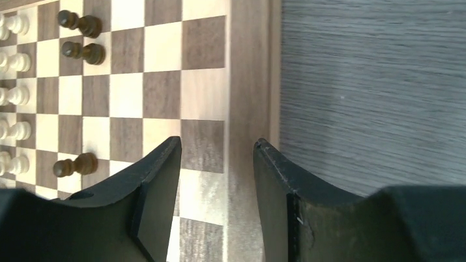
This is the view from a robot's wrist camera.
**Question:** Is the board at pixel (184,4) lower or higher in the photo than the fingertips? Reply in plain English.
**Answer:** The board at pixel (184,4) is higher in the photo.

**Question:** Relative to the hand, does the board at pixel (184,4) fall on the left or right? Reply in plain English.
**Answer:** The lateral correction needed for the board is to the left.

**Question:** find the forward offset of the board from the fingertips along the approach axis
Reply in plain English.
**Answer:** For the fingertips to be even with the board, the arm must advance 2.9in.

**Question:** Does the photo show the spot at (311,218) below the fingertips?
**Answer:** Yes.

